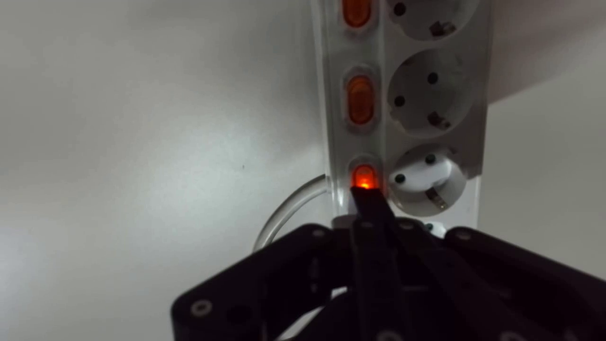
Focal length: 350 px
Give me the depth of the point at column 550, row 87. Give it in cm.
Roughly 20.5 cm.
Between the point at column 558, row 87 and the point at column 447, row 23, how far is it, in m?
Approximately 0.101 m.
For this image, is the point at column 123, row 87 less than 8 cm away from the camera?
no
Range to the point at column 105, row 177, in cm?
I'd say 21.4 cm.
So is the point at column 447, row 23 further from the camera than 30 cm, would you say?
no
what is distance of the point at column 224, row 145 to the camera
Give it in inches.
8.2 in or so.
